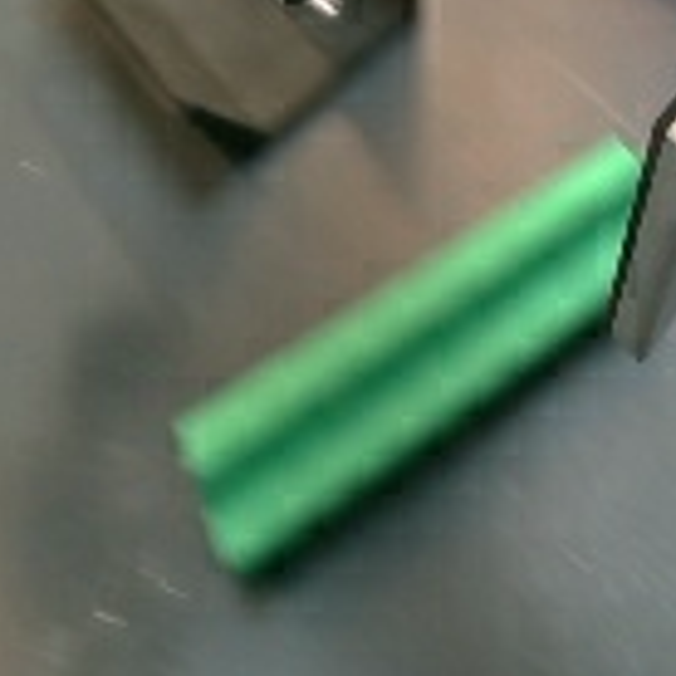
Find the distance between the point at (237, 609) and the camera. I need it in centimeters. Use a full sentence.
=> In this image, the depth of the point at (237, 609) is roughly 21.4 cm.
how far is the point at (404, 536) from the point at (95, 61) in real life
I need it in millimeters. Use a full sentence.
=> distance from the point at (95, 61) to the point at (404, 536) is roughly 192 mm
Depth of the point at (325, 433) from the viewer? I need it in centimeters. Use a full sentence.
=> Looking through the camera, the point at (325, 433) is about 20.5 cm away.
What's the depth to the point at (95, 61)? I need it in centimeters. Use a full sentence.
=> Seen from the camera, the point at (95, 61) lies at a depth of 30.8 cm.
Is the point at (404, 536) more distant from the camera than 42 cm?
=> no
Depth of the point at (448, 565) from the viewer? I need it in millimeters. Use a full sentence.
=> The z-distance from the camera to the point at (448, 565) is 211 mm.
